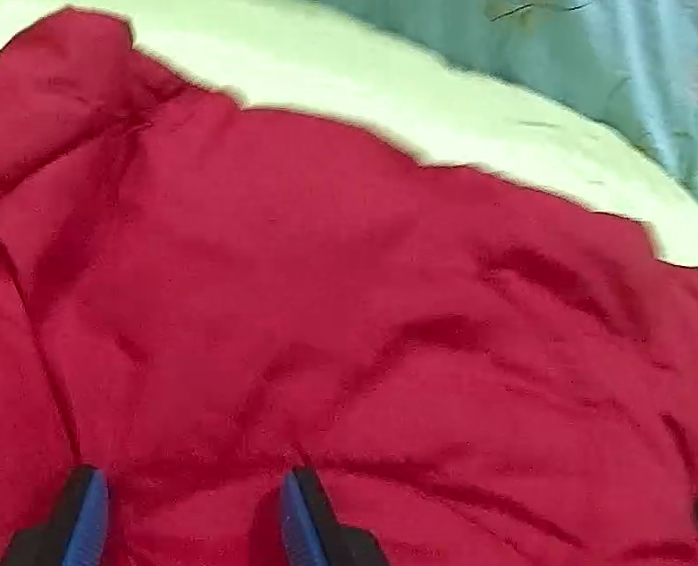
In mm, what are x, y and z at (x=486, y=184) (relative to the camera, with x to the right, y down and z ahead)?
(57, -40, 217)

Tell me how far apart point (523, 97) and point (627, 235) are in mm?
300

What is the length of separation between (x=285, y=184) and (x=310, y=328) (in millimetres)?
47

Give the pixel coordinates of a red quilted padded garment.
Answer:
(264,337)

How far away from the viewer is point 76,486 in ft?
0.293

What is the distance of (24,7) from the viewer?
0.284 metres

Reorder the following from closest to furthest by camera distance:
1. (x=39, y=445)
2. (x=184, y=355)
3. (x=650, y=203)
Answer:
1. (x=39, y=445)
2. (x=184, y=355)
3. (x=650, y=203)

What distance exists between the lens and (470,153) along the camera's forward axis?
16.00 inches

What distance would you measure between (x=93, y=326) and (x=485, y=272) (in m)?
0.130

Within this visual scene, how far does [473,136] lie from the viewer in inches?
16.70

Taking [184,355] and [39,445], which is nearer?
[39,445]

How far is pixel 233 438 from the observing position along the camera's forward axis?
0.386ft

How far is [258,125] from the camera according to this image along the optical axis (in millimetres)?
174

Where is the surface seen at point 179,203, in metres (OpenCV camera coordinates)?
(-0.045, -0.022, 0.142)

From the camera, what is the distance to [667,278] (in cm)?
24.6

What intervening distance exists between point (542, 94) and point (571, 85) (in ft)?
0.122

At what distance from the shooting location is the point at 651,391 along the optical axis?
0.197 metres

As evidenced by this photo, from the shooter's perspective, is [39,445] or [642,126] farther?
[642,126]
